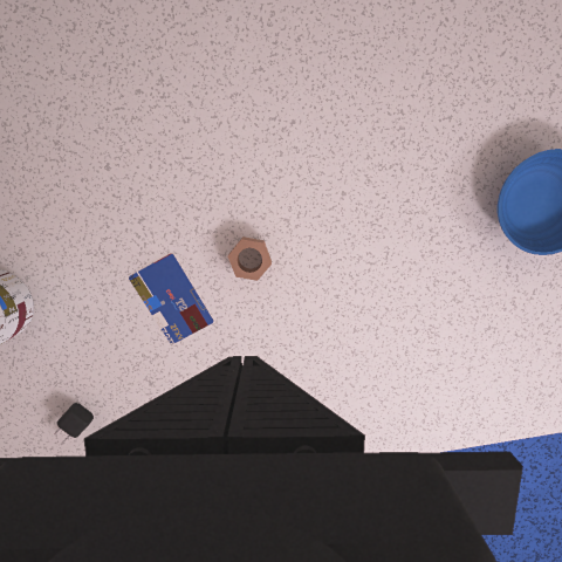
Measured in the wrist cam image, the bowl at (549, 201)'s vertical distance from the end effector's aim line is 41 mm up.
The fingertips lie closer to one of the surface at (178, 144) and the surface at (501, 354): the surface at (178, 144).
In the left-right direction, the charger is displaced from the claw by 197 mm to the left.
